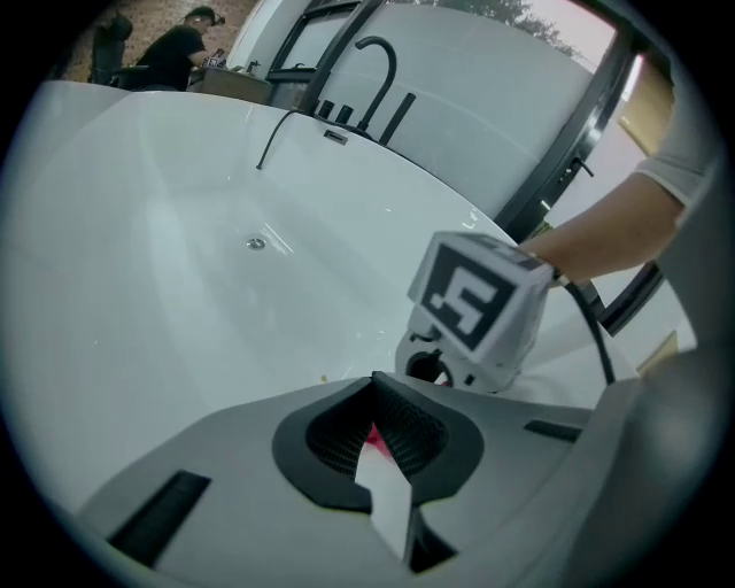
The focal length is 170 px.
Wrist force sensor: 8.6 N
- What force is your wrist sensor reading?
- My wrist force sensor reads 8.6 N.
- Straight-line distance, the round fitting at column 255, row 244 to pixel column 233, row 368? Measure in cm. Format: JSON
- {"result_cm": 41.0}
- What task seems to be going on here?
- Someone seems to be using hand-held grippers to do something in the bathtub, possibly cleaning it.
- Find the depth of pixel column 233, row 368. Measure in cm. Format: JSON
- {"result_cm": 27.3}
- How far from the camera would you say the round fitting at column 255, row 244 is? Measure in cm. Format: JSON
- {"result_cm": 51.4}
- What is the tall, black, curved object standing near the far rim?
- A bathtub faucet.
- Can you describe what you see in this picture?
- A fisheye view into a white bathtub with black fixtures, with gripper jaws in front, a person's arm holding a device with a black-and-white marker on the right, and a person in dark clothes in the background.
